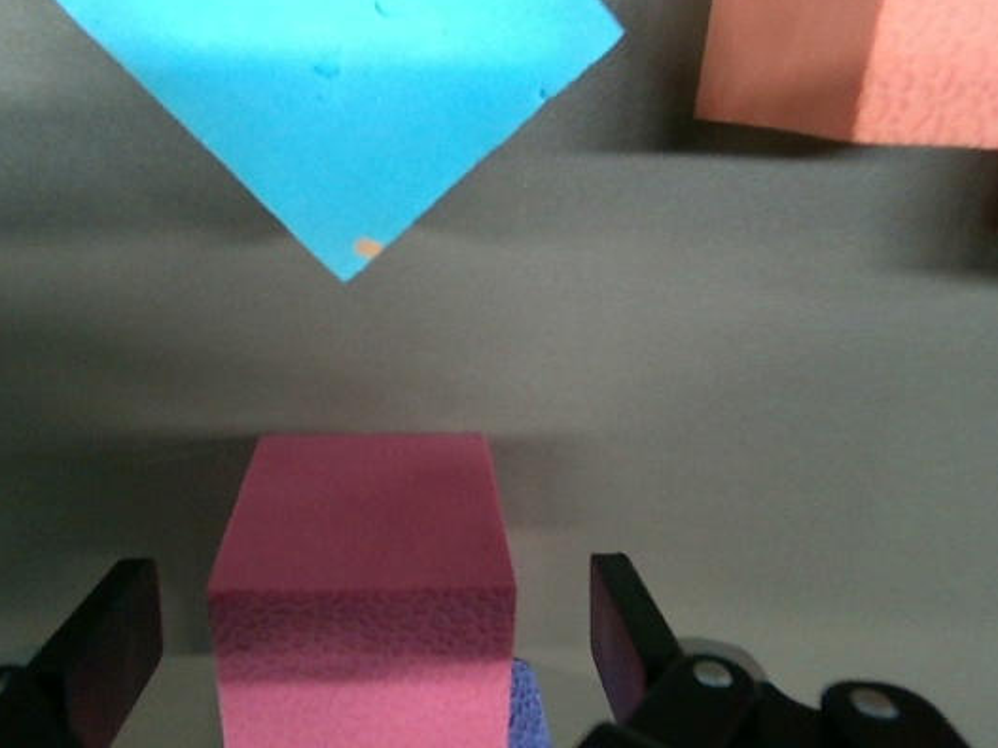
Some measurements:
For alignment with the orange block near 868,10, what lateral step should the arm take? Tell me briefly.
=> From here, 0.077 m to the right.
Is the red-pink foam cube near 364,591 positioned less than 0.014 m from the arm's fingertips? Answer yes or no.
=> no
Aligning with the light blue block near 347,10. Lateral correction? Vertical correction? Answer in a sentence.
=> Shift it 0.001 m to the left and 0.107 m up.
